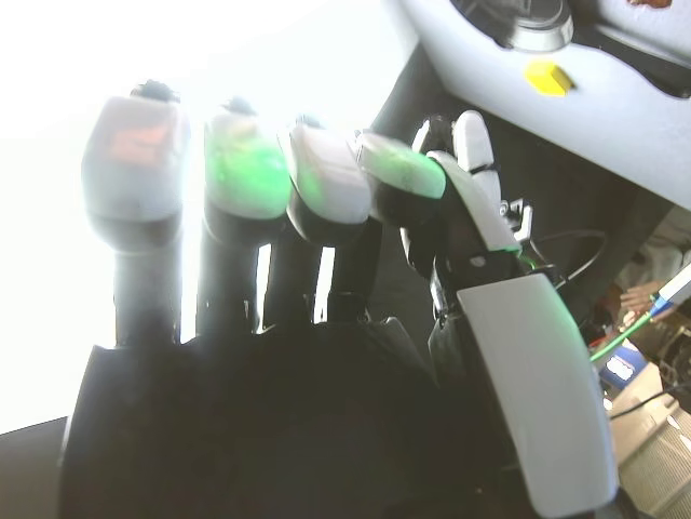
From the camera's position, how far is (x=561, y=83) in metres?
0.42

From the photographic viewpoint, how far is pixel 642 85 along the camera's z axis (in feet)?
1.15

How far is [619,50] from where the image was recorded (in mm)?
321
